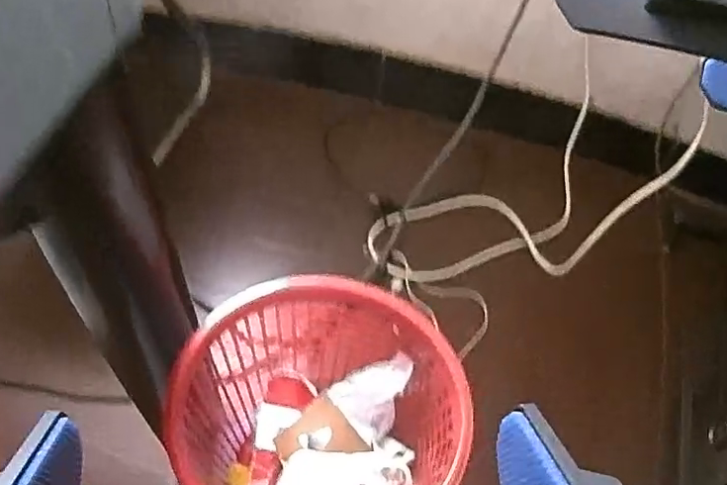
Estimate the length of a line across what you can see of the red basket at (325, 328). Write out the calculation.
Real span: about 20.7 cm
Edge pixels: (167, 399), (471, 444)
Span in pixels = sqrt((471 - 167)^2 + (444 - 399)^2) = 307 px
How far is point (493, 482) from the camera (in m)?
0.759
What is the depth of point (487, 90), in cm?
106.5
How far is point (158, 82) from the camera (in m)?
1.205
